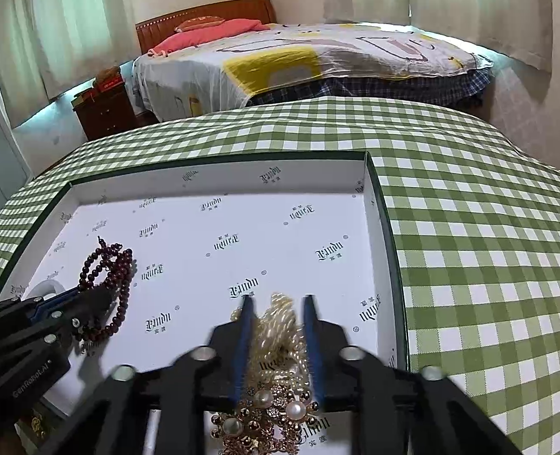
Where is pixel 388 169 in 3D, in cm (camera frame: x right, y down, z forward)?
(10.2, -5.5, 23.0)

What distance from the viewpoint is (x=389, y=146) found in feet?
0.817

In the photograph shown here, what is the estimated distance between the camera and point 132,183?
0.235 m

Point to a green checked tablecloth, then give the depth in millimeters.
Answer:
(493, 241), 157 millimeters

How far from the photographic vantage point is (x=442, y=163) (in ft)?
0.759

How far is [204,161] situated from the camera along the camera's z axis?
213 mm

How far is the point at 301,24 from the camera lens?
1.924 metres

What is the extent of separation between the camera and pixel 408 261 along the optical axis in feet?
0.519

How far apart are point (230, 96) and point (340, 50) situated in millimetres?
309

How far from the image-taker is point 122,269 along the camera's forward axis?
169 mm

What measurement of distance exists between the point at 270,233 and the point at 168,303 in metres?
0.085

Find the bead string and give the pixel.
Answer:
(111,279)

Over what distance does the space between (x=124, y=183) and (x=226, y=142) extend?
4.94 inches

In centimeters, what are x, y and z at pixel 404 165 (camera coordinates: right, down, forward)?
(12.1, -6.1, 23.2)

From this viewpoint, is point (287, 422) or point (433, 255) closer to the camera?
point (287, 422)

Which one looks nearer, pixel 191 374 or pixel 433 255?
pixel 191 374

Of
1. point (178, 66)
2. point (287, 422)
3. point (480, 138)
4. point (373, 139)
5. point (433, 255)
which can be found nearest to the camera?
point (287, 422)

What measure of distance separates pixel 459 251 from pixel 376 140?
150 mm

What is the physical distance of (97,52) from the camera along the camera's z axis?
145.9 cm
